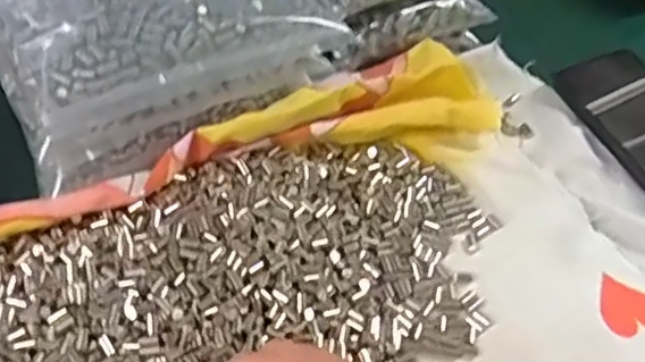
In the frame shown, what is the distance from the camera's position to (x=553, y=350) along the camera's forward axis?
1.369ft

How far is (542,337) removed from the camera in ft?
1.386

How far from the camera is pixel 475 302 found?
431 mm

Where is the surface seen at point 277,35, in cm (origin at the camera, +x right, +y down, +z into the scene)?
(-2.7, -8.8, 44.2)

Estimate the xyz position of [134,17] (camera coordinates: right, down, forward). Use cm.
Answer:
(-10.6, -9.2, 40.9)

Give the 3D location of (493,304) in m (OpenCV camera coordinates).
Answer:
(0.101, 0.073, 0.432)

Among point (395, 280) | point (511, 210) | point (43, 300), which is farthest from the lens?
point (511, 210)

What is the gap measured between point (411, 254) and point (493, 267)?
5.1 centimetres

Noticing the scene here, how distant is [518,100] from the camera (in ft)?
1.815

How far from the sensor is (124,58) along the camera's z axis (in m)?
0.399

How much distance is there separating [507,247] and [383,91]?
13.1 cm

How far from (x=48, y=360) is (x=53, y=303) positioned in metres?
0.029

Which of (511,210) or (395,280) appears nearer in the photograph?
(395,280)

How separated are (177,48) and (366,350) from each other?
0.199 m

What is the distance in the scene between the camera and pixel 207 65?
42.5 cm

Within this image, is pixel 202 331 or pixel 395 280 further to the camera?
pixel 395 280

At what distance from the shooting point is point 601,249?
465 millimetres

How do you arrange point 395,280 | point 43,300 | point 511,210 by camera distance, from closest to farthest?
point 43,300, point 395,280, point 511,210

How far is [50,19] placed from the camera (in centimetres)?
41.2

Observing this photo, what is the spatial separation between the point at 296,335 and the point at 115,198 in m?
0.133

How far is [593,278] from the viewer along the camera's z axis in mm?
453
